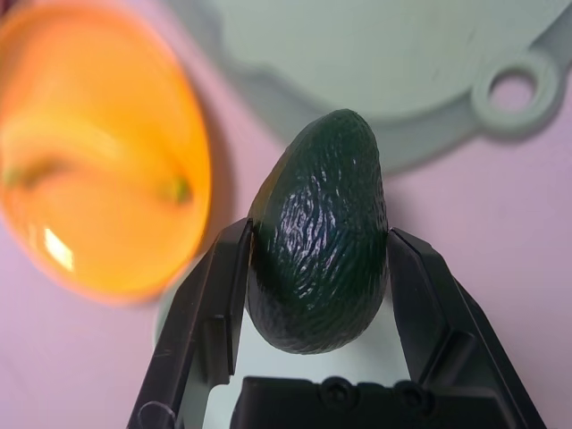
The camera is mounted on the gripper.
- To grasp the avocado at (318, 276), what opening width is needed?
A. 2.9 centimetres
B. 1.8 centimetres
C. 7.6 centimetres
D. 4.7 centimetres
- D.
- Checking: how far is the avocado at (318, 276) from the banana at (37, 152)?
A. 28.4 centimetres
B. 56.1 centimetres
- A.
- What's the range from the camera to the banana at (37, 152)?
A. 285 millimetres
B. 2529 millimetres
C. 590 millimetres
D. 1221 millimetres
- A.
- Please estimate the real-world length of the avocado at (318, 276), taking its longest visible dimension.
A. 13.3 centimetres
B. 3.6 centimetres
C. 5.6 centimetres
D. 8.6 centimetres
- D.
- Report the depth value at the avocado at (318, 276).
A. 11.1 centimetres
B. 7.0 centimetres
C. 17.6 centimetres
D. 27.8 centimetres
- A.
